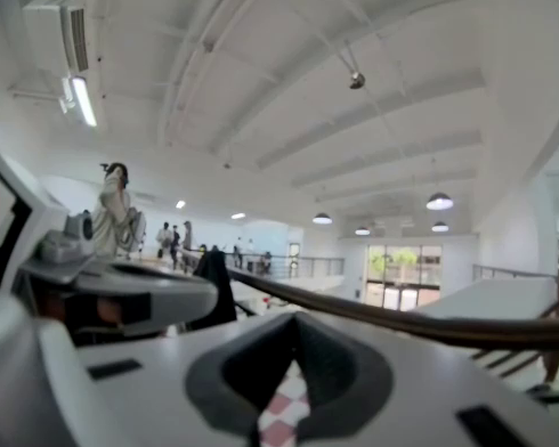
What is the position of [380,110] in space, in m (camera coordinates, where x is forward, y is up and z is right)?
(2.359, 1.968, 1.683)

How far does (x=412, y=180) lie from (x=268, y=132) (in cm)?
391.6

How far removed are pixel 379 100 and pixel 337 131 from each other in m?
0.987

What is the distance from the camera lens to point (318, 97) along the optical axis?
250.9 centimetres

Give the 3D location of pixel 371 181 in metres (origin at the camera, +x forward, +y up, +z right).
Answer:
(4.548, 1.240, 2.659)

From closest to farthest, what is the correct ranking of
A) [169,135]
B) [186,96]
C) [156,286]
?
[156,286] → [186,96] → [169,135]

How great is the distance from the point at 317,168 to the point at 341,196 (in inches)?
53.13

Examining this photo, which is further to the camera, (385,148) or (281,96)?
(385,148)

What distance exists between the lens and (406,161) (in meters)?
3.261

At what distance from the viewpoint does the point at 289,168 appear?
4895 millimetres

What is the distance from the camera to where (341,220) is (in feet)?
20.084

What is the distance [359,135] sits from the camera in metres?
3.122

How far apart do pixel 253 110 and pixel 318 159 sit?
2119 mm

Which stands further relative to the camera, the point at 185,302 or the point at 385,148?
the point at 385,148

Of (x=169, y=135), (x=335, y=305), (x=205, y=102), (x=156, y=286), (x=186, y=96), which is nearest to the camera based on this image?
(x=156, y=286)

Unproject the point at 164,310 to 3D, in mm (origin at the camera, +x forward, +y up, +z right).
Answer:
(87, -52, -70)

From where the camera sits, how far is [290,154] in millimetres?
4105

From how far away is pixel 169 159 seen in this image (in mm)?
4115

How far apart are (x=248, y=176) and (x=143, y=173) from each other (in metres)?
2.935

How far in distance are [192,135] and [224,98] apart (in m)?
1.477

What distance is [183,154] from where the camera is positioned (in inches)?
167.27

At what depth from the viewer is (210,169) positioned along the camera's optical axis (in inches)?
181.29

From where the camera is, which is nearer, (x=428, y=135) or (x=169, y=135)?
(x=428, y=135)
